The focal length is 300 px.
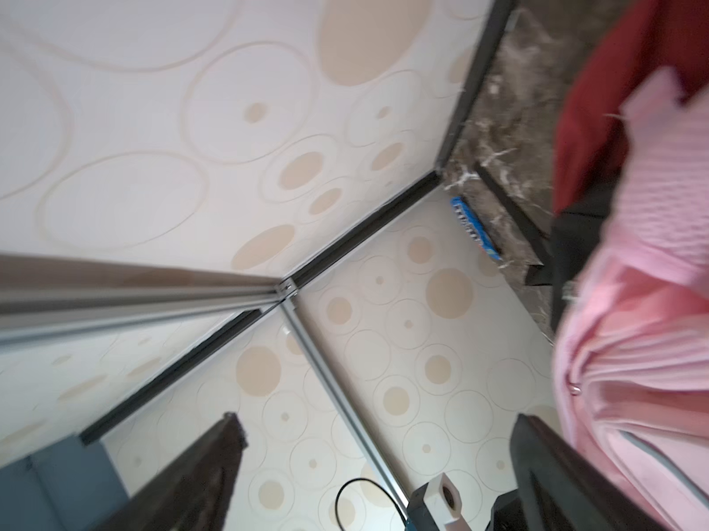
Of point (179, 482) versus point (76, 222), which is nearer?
point (179, 482)

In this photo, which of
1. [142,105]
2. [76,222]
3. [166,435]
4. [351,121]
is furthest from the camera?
[166,435]

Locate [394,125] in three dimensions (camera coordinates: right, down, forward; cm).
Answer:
(5.3, -16.7, 37.8)

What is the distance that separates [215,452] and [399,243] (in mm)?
612

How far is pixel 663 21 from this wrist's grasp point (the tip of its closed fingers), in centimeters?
19.9

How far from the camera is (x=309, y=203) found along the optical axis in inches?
16.78

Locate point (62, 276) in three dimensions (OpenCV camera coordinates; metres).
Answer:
(-0.238, 0.009, 0.263)

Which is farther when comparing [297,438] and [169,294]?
[297,438]

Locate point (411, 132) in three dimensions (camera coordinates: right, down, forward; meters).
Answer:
(0.083, -0.176, 0.416)

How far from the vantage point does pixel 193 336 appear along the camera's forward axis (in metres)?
0.620

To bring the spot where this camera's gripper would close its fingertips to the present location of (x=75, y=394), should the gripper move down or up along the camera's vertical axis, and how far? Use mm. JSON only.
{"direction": "down", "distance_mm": 139}

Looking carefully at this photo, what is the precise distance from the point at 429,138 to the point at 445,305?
338mm

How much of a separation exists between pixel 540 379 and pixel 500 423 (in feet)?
0.402

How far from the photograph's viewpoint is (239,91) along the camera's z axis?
217mm

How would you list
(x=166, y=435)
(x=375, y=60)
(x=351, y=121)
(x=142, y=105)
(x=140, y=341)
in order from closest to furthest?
1. (x=142, y=105)
2. (x=375, y=60)
3. (x=351, y=121)
4. (x=140, y=341)
5. (x=166, y=435)

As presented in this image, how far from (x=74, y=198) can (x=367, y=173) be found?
0.331 meters

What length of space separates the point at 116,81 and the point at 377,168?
1.106ft

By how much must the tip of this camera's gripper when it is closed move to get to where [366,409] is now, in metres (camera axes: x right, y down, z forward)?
(0.021, 0.244, 0.558)

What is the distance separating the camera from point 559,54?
0.210 meters

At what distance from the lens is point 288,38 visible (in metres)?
0.203

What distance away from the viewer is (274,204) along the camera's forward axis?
0.371m

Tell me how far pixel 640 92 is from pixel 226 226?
1.179 ft

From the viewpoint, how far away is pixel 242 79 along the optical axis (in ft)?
0.690

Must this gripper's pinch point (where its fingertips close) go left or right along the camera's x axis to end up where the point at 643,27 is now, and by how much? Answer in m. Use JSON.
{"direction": "right", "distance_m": 0.122}

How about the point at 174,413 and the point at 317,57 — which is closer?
the point at 317,57

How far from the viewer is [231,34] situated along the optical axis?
0.181 m

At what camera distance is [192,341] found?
64.2 cm
